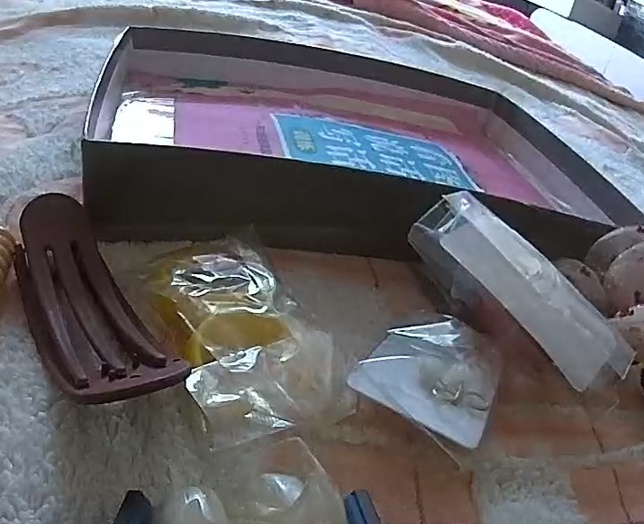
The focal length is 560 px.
Input: Between the point at (29, 68) and the point at (14, 259), which is nearer the lens?
Output: The point at (14, 259)
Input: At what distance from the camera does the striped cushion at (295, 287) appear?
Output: I can't answer that: there isn't a striped cushion in the photo.
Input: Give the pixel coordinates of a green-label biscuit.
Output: I can't answer that: there isn't a green-label biscuit in the photo.
Input: Tell me the distance between the dark box at (335, 197) and the point at (301, 200).
Output: 13 mm
